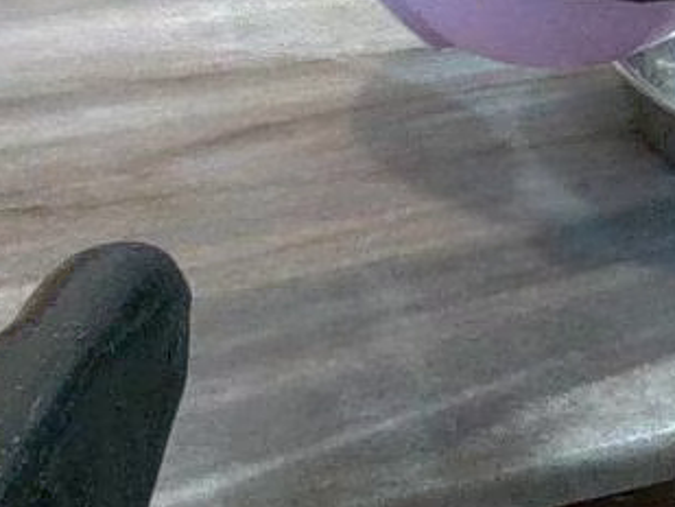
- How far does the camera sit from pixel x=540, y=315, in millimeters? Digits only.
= 216
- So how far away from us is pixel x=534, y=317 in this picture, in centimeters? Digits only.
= 21.6
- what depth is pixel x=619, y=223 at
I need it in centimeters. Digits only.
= 25.0
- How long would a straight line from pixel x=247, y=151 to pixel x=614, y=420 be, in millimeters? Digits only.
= 142
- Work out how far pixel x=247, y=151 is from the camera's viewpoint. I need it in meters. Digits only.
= 0.277
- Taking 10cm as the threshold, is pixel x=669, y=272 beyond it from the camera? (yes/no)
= Yes
